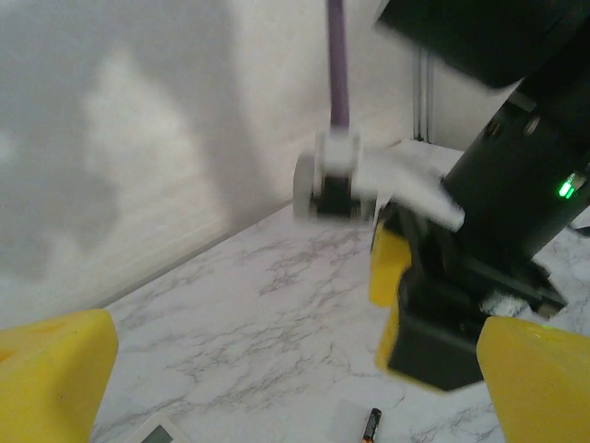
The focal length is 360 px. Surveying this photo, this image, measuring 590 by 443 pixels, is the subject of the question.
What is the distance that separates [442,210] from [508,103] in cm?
5.4

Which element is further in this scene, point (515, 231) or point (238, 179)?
point (238, 179)

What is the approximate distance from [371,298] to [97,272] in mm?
480

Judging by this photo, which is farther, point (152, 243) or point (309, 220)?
point (152, 243)

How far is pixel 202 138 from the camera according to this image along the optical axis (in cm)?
59.2

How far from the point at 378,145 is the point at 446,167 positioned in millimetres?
181

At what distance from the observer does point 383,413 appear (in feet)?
1.160

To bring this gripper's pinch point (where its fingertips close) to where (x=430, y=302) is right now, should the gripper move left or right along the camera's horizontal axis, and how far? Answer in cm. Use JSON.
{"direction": "right", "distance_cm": 6.0}

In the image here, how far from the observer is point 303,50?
2.116 feet

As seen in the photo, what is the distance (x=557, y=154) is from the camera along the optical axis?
0.142 m

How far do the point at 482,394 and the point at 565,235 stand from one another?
299mm

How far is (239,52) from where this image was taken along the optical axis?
1.886 ft

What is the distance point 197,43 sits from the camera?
20.99 inches

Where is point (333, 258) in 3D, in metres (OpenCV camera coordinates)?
(0.061, 0.061, 0.563)

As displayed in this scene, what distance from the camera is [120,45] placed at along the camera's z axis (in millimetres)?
476

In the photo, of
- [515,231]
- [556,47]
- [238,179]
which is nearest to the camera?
[556,47]

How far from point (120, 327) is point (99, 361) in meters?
0.496

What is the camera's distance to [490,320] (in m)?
0.090

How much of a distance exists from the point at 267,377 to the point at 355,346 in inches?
4.24

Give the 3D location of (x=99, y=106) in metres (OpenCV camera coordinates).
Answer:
(-0.265, -0.154, 0.487)

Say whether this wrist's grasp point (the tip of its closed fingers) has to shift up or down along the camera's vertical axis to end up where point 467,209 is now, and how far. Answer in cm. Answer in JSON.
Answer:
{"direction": "up", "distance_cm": 3.5}

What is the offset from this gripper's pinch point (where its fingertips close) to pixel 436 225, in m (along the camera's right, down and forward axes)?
(0.066, -0.027, 0.074)

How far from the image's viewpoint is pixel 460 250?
0.150m

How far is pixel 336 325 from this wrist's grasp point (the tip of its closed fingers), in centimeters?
37.8

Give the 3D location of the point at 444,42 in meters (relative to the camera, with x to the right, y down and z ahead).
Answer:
(0.054, -0.063, 0.128)

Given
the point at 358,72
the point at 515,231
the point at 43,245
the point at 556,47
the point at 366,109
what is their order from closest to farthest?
the point at 556,47, the point at 515,231, the point at 43,245, the point at 358,72, the point at 366,109

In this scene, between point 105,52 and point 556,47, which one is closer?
point 556,47
